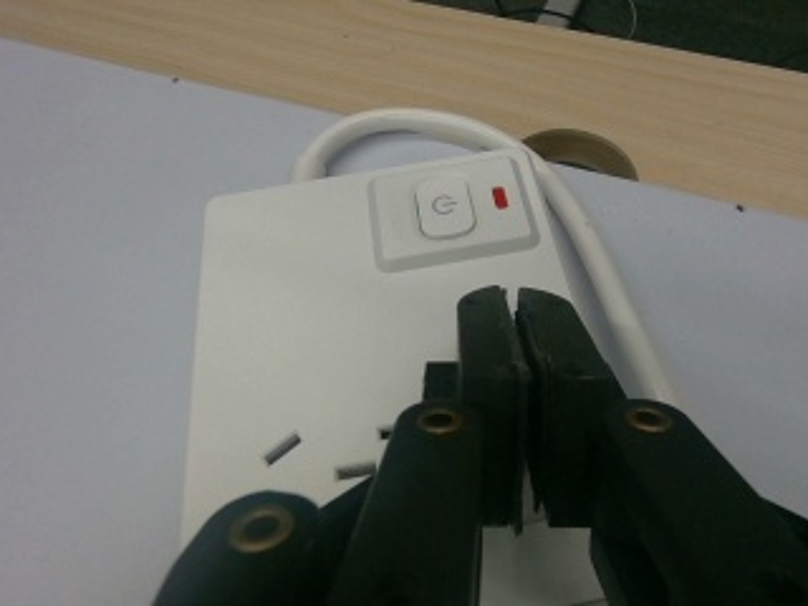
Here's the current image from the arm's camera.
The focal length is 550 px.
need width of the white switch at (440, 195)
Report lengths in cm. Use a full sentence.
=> The physical width of the white switch at (440, 195) comes out to 1.3 cm.
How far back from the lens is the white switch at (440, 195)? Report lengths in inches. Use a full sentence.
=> The z-distance from the camera to the white switch at (440, 195) is 5.3 in.
